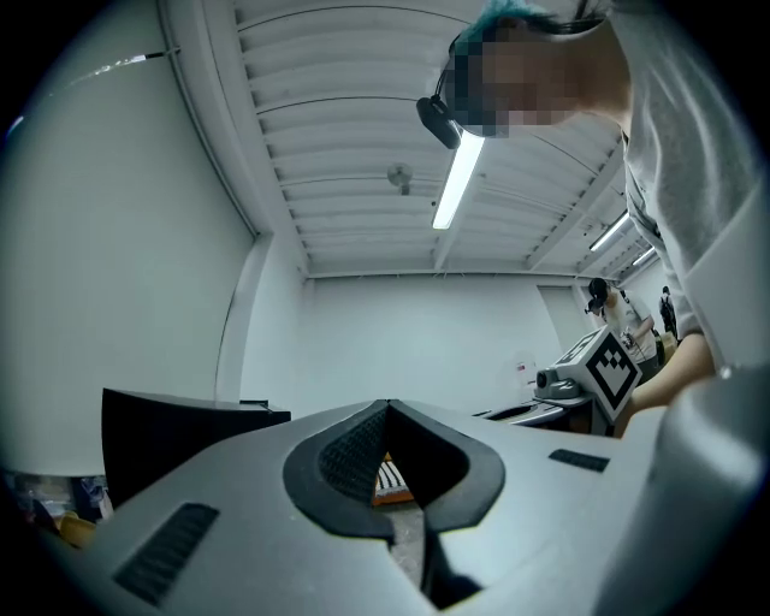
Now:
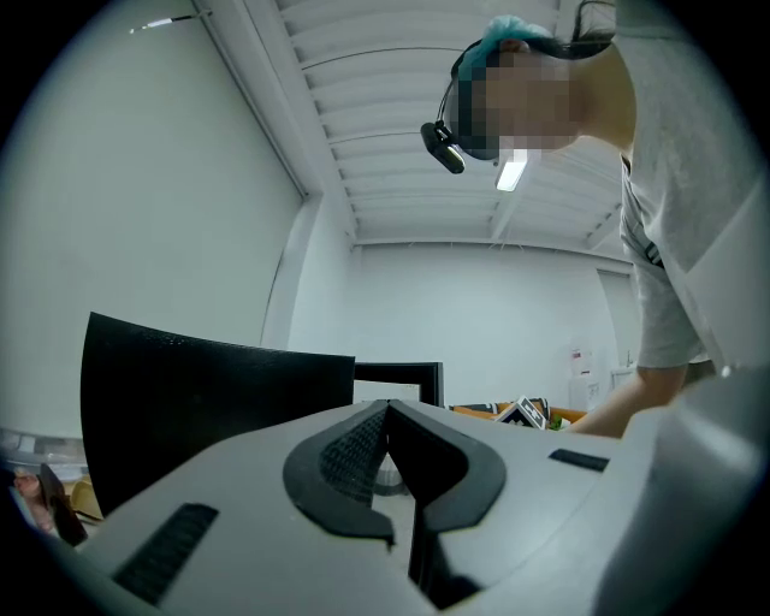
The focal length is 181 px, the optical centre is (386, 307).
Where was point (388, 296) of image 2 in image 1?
[339, 328]
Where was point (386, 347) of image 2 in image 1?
[340, 377]
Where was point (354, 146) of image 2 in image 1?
[303, 188]
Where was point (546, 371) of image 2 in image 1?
[495, 385]
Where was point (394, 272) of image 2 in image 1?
[344, 304]
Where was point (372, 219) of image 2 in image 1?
[323, 254]
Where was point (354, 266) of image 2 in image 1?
[306, 300]
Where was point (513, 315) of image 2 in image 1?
[458, 338]
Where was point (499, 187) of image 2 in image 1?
[435, 225]
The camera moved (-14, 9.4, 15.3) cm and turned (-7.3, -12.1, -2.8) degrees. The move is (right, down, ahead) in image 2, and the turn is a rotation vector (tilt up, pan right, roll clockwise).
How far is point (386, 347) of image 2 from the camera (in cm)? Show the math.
Match in image 1: (340, 377)
Lens distortion: small
With the camera's turn undone = (340, 377) rotated by (7.3, 12.1, 2.8) degrees = (378, 349)
Shift in x = 378 - 386 = -8 px, too small to triangulate
Depth ≈ 213.4 cm
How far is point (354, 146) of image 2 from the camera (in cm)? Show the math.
Match in image 1: (303, 188)
Lens distortion: too large to triangulate
Depth ≈ 138.3 cm
